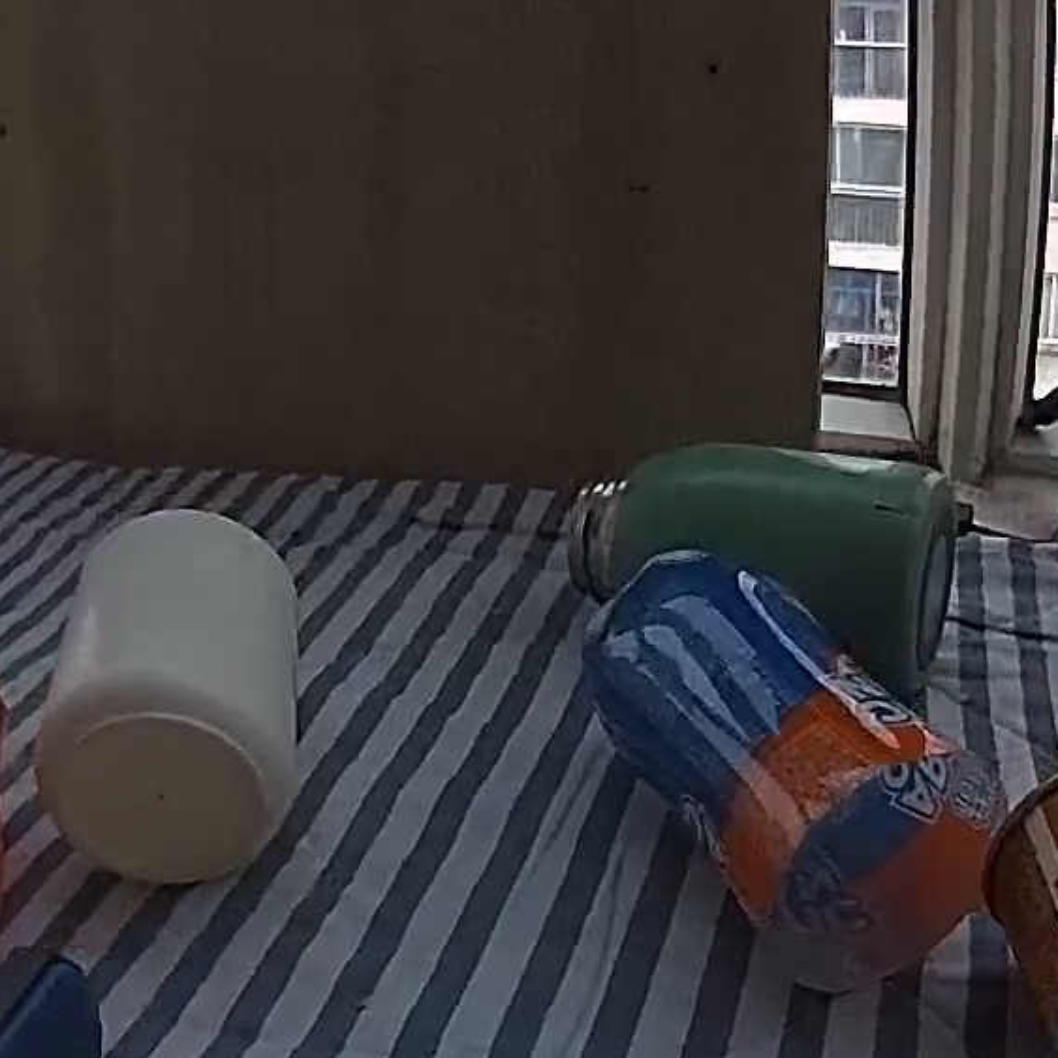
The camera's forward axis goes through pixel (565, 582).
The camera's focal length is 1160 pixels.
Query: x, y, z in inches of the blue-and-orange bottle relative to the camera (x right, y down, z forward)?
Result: 1.9, 1.3, 9.8
